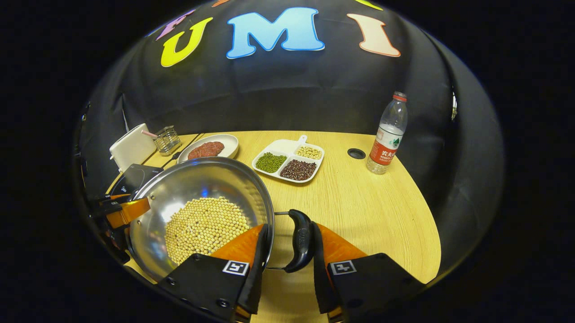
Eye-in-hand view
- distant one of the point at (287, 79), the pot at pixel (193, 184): The point at (287, 79)
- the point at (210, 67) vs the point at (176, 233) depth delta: 22.7 centimeters
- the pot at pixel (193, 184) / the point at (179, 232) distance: 11.3 centimeters
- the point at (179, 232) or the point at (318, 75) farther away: The point at (318, 75)
